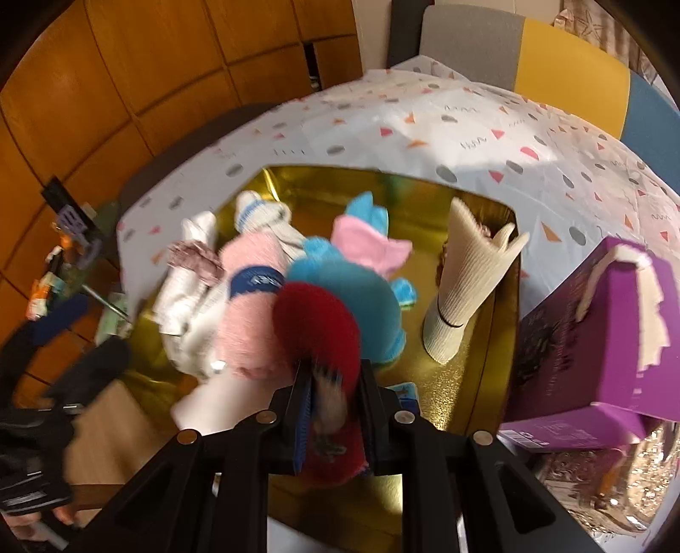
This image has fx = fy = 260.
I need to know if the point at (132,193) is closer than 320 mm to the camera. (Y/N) N.
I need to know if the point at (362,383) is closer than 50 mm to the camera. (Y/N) N.
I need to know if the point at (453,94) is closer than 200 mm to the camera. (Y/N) N.
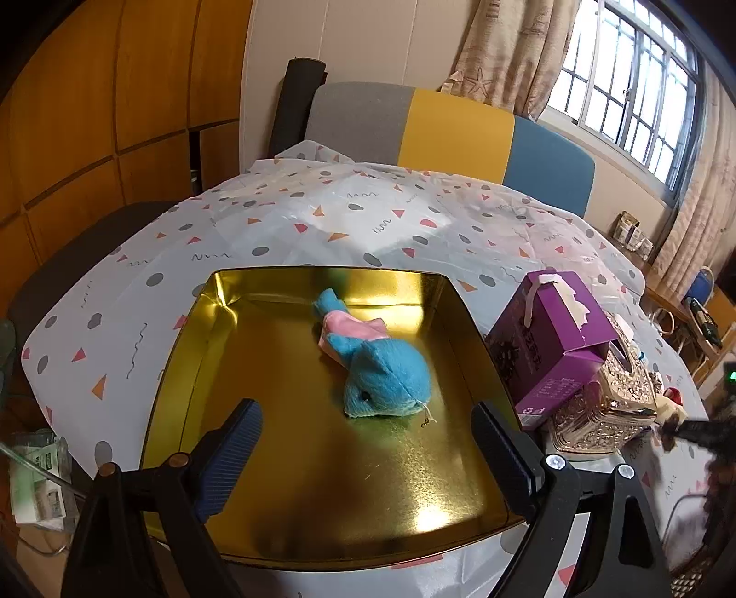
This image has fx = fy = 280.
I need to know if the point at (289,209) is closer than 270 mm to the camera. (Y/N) N.
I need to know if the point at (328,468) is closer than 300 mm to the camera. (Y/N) Y.
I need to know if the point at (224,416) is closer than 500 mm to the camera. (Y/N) Y.
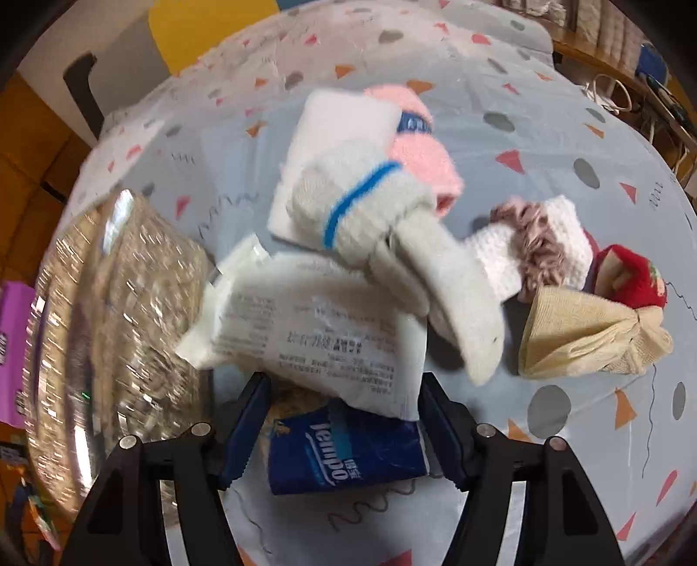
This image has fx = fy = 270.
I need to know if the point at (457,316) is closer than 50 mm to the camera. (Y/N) N.
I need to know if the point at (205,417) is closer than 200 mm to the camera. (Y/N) Y.
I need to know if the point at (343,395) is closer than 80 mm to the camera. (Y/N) N.
